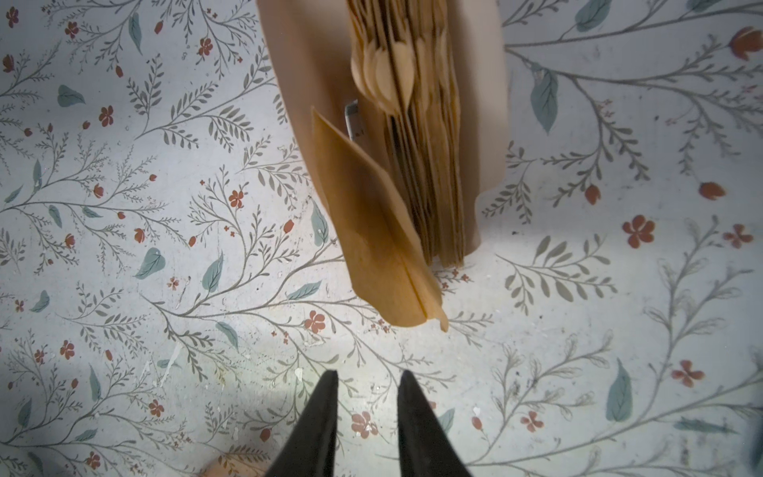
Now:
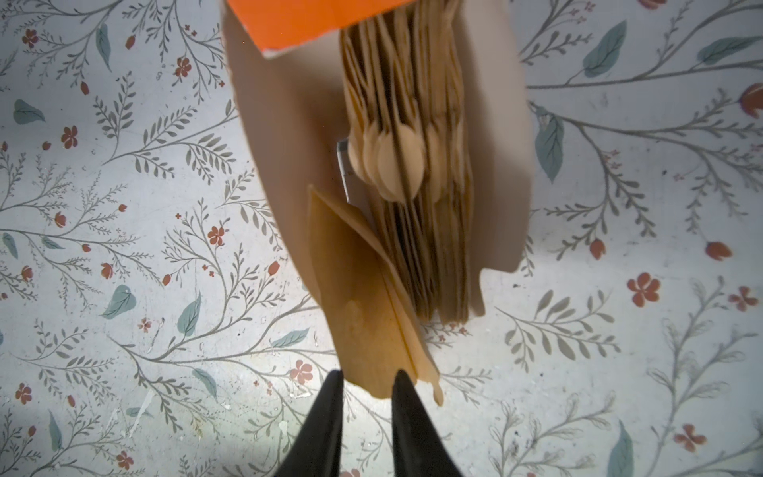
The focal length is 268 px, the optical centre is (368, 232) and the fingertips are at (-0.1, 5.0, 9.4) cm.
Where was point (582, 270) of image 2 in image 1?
[578, 215]
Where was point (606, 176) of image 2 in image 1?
[599, 125]
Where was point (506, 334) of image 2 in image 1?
[506, 279]
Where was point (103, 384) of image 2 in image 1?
[136, 338]
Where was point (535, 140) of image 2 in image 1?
[530, 94]
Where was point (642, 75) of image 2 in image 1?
[633, 26]
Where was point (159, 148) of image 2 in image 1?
[185, 122]
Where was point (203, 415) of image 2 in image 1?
[226, 365]
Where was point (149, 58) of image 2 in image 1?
[175, 40]
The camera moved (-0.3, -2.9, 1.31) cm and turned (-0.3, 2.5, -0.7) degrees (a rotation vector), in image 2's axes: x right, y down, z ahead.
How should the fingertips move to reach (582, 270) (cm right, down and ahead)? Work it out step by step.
Match in image 1: (578, 215)
Lens distortion: small
Corrected for the turn = (578, 215) rotated by (0.3, -2.5, 0.7) degrees = (560, 217)
Disparity in y = 217 - 270 = -53 px
Pixels from centre = 217 - 232 = -15 px
Depth = (focal length × move down - pixels from centre × move ahead) / disparity = (268 × (-2.9) - (-15) × 1.31) / (-53) = (-777.2 - (-19.65)) / (-53) = -757.55 / (-53) = 14.3 cm
Right of the camera ≈ 11.5 cm
Down from the camera ≈ 1.9 cm
From the fingertips = (right, down, depth) - fingertips = (11.5, 1.9, 14.3) - (-0.1, 5.0, 9.4) = (11.6, -3.1, 4.9) cm
Would the fingertips close on that exact spot? no
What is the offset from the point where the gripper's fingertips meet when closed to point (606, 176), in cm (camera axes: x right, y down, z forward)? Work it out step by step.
Match in image 1: (599, 125)
Lens distortion: small
Corrected for the turn = (599, 125) rotated by (0.3, -2.5, 0.7) degrees = (581, 130)
Disparity in y = 130 - 176 = -46 px
Pixels from centre = 130 - 232 = -102 px
Depth = (focal length × move down - pixels from centre × move ahead) / disparity = (268 × (-2.9) - (-102) × 1.31) / (-46) = (-777.2 - (-133.62)) / (-46) = -643.58 / (-46) = 14.0 cm
Right of the camera ≈ 12.5 cm
Down from the camera ≈ -2.7 cm
From the fingertips = (right, down, depth) - fingertips = (12.5, -2.7, 14.0) - (-0.1, 5.0, 9.4) = (12.6, -7.7, 4.6) cm
Would the fingertips close on that exact spot? no
